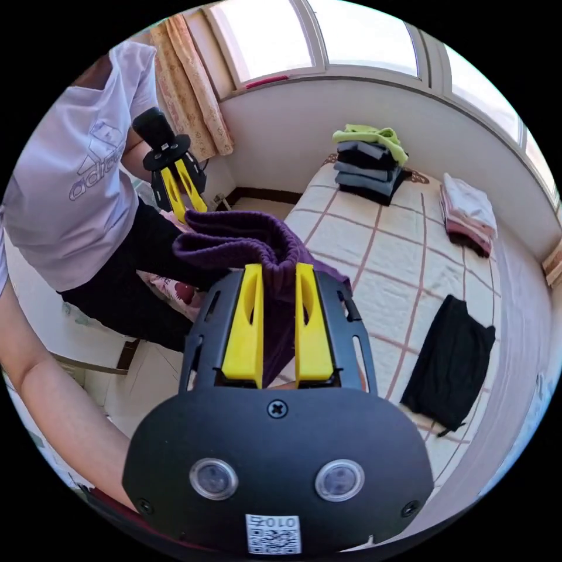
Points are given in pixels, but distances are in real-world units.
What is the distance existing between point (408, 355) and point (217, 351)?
1.580 ft

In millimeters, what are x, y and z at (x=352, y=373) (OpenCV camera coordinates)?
(30, 36, 60)

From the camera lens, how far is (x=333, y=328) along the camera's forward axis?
7.6cm

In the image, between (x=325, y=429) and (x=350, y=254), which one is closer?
(x=325, y=429)

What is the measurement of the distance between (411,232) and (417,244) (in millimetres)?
61

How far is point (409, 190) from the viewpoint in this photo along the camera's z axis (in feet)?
1.892

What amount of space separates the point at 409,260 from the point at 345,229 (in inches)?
9.96

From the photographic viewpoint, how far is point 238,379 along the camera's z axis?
0.199 ft

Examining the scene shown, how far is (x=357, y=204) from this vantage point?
0.599 metres

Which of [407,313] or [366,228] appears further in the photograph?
[366,228]

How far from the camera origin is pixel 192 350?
6.6 cm

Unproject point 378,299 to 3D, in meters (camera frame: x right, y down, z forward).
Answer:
(0.277, 0.034, 0.422)

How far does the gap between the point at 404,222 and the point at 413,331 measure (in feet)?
1.414

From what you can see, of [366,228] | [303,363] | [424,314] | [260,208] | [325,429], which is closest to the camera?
[325,429]

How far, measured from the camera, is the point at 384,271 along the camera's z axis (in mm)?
454

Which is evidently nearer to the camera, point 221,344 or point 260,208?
point 221,344

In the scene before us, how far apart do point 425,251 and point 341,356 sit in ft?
2.122

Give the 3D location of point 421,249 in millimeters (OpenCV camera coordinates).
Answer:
(506, -137, 456)

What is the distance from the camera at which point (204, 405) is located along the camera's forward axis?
0.143 feet

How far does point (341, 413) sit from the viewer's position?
0.140 feet

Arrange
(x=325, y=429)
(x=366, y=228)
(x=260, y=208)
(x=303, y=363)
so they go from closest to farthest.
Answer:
(x=325, y=429) < (x=303, y=363) < (x=366, y=228) < (x=260, y=208)

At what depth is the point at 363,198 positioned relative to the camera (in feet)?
2.001

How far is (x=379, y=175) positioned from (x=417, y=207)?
0.237 meters
